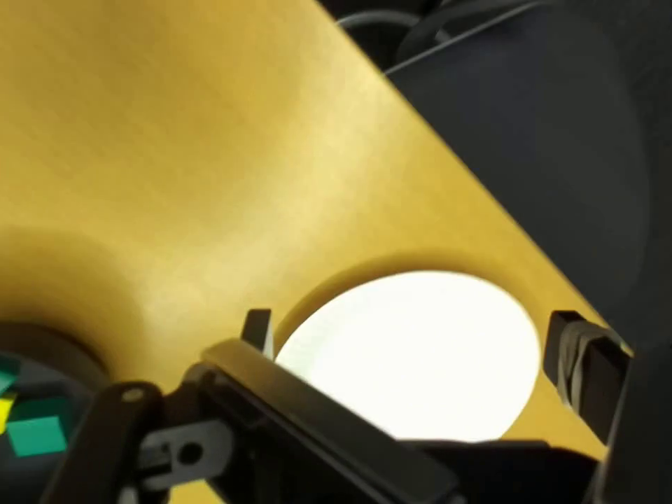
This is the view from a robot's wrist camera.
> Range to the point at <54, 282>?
328 millimetres.
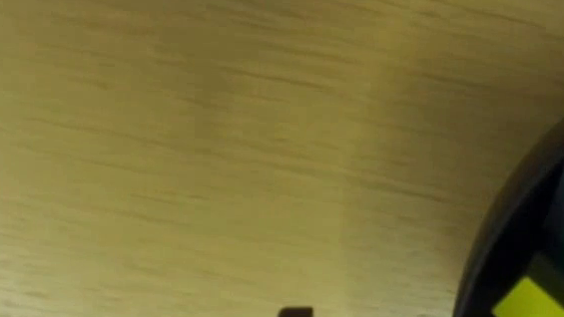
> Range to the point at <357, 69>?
220 millimetres.
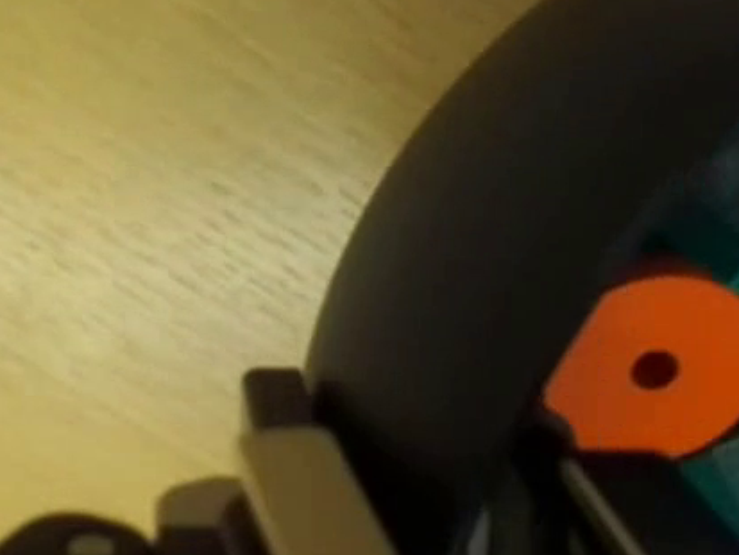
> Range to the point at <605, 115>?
129 millimetres.
